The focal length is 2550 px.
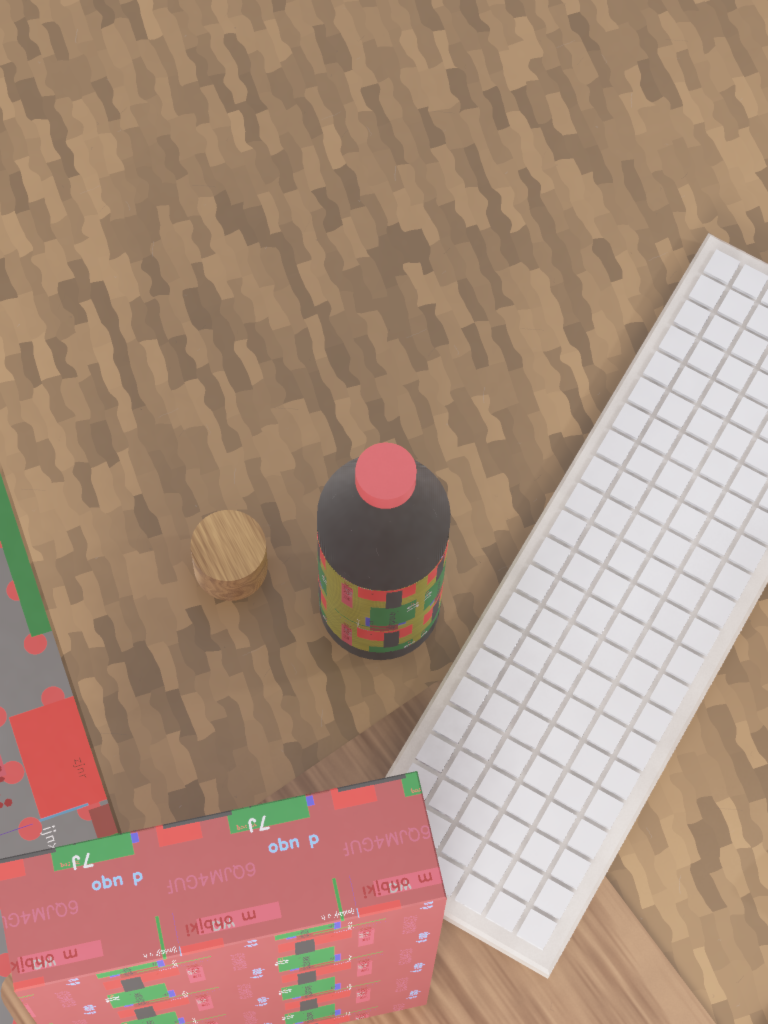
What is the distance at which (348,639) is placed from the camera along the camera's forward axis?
1.42 m

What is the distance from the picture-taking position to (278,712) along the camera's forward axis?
1425 millimetres

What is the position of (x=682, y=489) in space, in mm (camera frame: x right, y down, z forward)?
(170, -13, 1455)

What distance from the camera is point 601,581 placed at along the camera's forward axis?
143.5 centimetres

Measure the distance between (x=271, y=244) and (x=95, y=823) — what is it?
0.69 metres

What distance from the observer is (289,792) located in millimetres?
1407

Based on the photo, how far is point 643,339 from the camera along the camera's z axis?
150.8 cm

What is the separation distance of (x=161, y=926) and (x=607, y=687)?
0.39 m

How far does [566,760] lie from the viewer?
4.589ft

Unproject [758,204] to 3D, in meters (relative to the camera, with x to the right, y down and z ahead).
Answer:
(0.226, -0.185, 1.540)

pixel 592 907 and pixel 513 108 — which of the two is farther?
pixel 513 108

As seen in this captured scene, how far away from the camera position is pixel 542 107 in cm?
156.1

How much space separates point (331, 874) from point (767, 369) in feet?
1.66

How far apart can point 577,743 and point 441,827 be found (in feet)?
0.29

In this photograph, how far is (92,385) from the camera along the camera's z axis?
1.49m

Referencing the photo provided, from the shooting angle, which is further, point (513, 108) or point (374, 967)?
point (513, 108)

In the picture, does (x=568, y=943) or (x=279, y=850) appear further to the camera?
(x=568, y=943)

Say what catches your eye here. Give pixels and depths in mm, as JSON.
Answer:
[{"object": "keyboard", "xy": [606, 624], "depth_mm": 1427}, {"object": "bottle", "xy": [382, 553], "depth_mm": 1291}]
